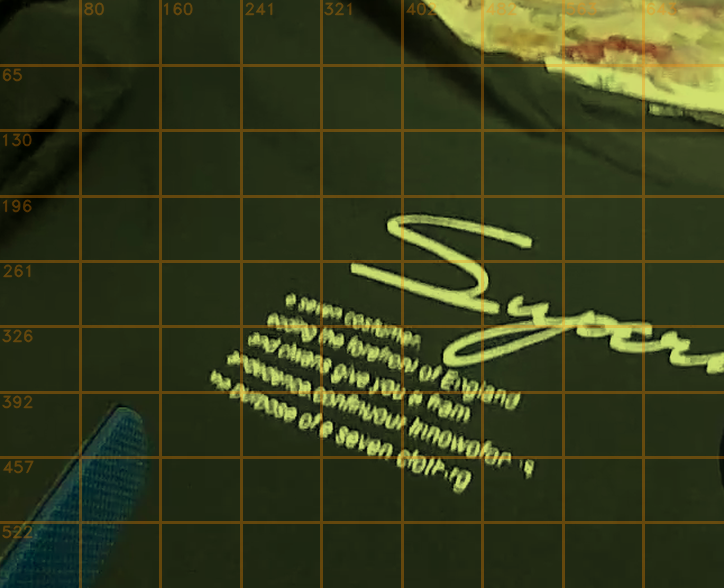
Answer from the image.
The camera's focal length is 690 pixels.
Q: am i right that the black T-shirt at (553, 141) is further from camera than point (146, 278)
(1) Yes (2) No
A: (1) Yes
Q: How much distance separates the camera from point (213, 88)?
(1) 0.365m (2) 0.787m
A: (1) 0.365m
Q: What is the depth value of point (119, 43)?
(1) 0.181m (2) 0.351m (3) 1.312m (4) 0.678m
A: (2) 0.351m
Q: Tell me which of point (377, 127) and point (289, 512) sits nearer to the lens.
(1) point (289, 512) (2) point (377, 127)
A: (1) point (289, 512)
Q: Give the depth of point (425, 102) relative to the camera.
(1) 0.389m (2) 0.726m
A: (1) 0.389m
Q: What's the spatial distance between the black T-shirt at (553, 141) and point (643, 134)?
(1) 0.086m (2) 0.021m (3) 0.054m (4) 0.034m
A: (3) 0.054m
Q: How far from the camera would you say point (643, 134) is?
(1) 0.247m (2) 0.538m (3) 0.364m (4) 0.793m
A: (3) 0.364m
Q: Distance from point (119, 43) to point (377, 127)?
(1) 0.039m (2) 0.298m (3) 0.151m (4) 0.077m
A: (3) 0.151m
